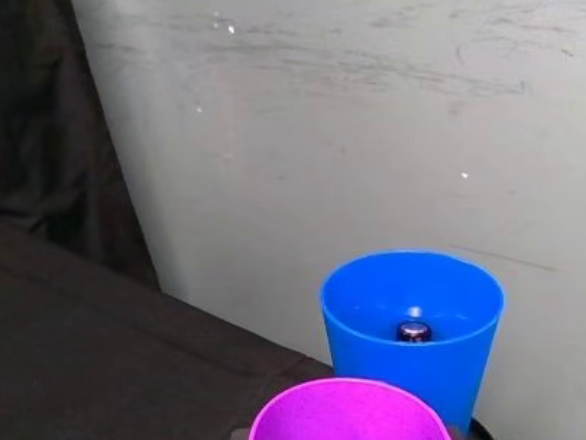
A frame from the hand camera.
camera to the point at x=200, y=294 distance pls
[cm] I'd estimate 106.2 cm.
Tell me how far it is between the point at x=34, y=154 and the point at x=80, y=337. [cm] About 43.2 cm.
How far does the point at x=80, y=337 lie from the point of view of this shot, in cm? 48.5 cm or so.
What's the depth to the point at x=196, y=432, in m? Its depth is about 0.379 m.
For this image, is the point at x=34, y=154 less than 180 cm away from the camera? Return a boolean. true
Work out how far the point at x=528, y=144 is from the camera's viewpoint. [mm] I'd say 565 mm.
